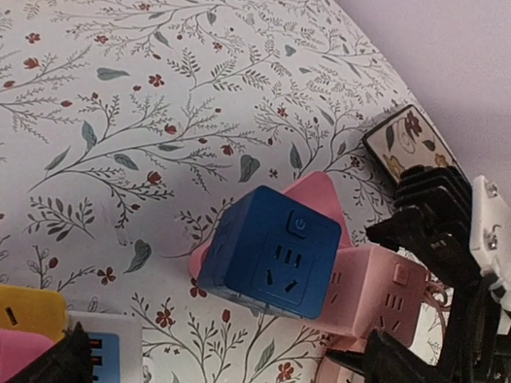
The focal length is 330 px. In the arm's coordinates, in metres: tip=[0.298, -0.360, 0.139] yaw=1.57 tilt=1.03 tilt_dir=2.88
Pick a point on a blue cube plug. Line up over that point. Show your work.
Blue cube plug: pixel (270, 259)
Where the gripper would land: (150, 356)
Gap right in the picture: about 0.041 m
Gap up in the picture: about 0.050 m
Picture right, in the arm's axes = (cos(yaw), sin(yaw)) = (cos(1.57), sin(1.57)) = (0.001, 1.000)
Picture up, in the arm's axes = (-sin(yaw), cos(yaw)) = (-1.000, 0.001)
Move = gap right * picture right + gap up * picture up = 0.041 * (0.001, 1.000) + 0.050 * (-1.000, 0.001) = (-0.050, 0.041) m
New position = tip + move = (0.298, -0.360) + (-0.050, 0.041) = (0.248, -0.319) m
Distance to move = sqrt((-0.050)^2 + 0.041^2) = 0.065 m
Lined up before moving (within 0.02 m)? 0.065 >= 0.02, so no
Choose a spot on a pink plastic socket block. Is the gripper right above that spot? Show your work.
Pink plastic socket block: pixel (376, 293)
Where the gripper would land: (150, 356)
Gap right in the picture: about 0.115 m
Gap up in the picture: about 0.033 m
Picture right, in the arm's axes = (cos(yaw), sin(yaw)) = (cos(1.57), sin(1.57)) = (0.001, 1.000)
Picture up, in the arm's axes = (-sin(yaw), cos(yaw)) = (-1.000, 0.001)
Move = gap right * picture right + gap up * picture up = 0.115 * (0.001, 1.000) + 0.033 * (-1.000, 0.001) = (-0.033, 0.115) m
New position = tip + move = (0.298, -0.360) + (-0.033, 0.115) = (0.265, -0.245) m
Distance to move = sqrt((-0.033)^2 + 0.115^2) = 0.120 m
Lined up (within 0.02 m)? 0.120 >= 0.02, so no
